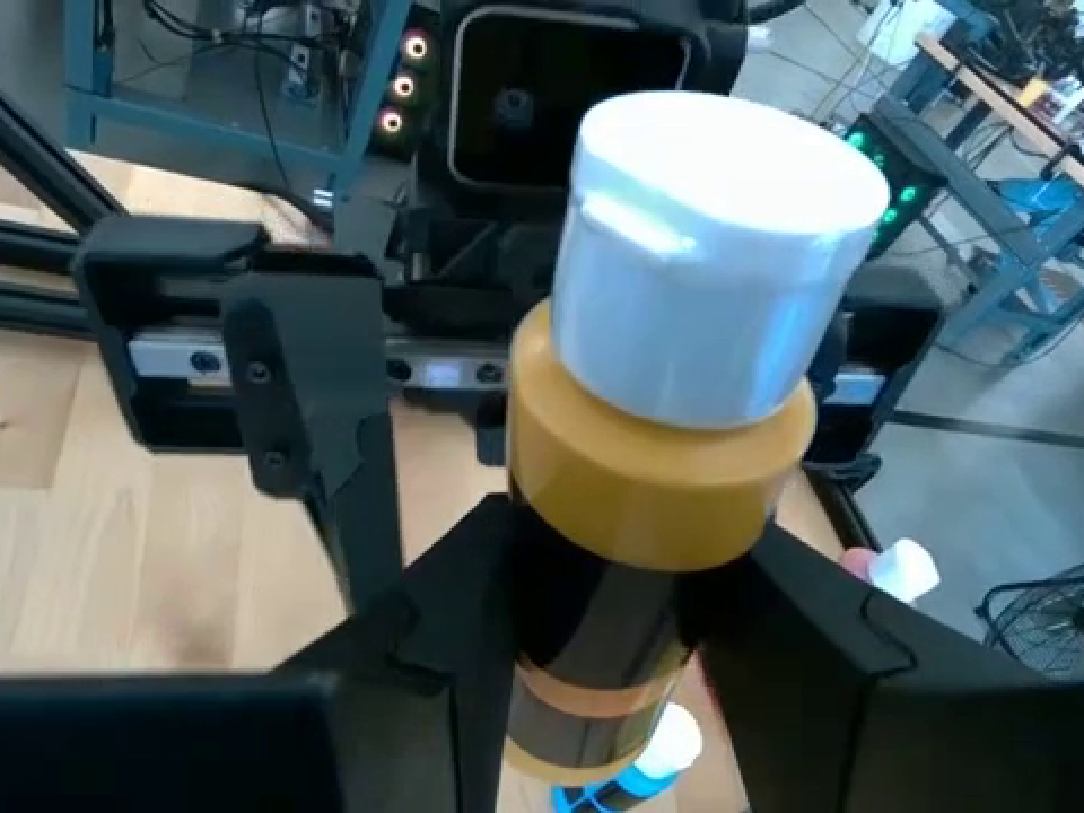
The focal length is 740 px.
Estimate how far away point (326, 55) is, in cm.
203.7
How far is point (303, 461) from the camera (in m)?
0.158
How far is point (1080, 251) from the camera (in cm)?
323.0
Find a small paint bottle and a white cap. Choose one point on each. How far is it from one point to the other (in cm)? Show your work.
Small paint bottle: at (676, 744), depth ≈ 32.1 cm
White cap: at (726, 202), depth ≈ 6.0 cm
Difference across the image ≈ 17.2 cm
Depth difference = 32.1 - 6.0 = 26.1 cm
Total distance = √(difference across the image² + depth difference²) = √(17.2² + 26.1²) = 31.3 cm
